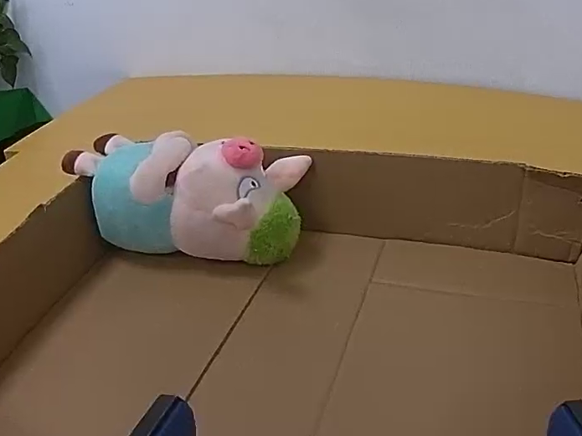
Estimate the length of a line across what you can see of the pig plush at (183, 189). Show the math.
Actual size ≈ 9.1 cm
Edges: (177, 250), (189, 138)
Size in pixels = √((189 - 177)² + (250 - 138)²) = 113 px
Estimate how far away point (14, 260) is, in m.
0.330
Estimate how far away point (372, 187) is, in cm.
44.0
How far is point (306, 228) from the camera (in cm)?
46.9
